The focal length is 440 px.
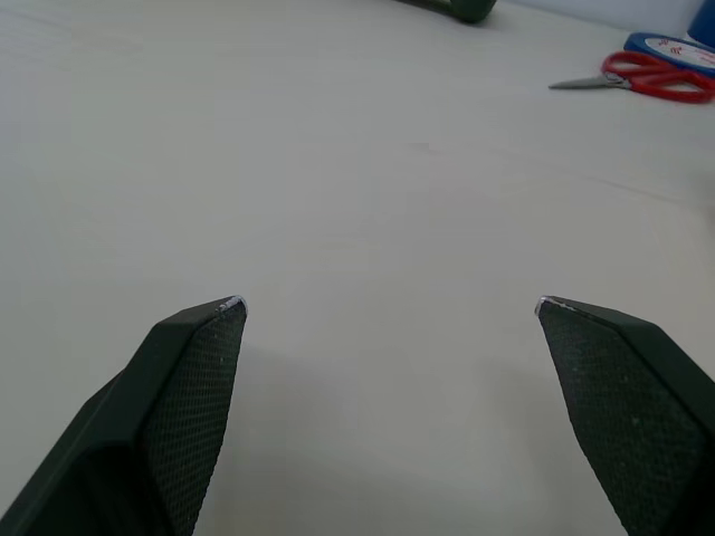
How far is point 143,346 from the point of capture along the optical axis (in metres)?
0.07

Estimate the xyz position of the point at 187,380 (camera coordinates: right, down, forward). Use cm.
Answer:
(-2.6, 1.8, 6.8)

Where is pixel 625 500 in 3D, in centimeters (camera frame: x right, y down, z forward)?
(4.3, 3.8, 6.9)

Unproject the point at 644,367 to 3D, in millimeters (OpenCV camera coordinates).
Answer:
(43, 15, 66)

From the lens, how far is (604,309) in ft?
0.28

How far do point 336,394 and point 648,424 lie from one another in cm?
6.5

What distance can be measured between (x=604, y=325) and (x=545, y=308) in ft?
0.07

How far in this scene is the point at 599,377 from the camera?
0.08m

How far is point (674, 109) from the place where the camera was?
330mm

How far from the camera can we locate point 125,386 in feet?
0.20

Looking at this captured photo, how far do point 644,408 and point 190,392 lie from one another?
70 mm

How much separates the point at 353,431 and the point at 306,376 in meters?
0.02

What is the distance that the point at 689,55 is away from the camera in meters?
0.40

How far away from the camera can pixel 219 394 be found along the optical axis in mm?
82

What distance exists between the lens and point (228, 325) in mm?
89

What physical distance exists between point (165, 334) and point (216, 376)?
1.5 centimetres

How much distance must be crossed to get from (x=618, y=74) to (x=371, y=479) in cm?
38.5

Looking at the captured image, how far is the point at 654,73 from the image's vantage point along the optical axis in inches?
14.11
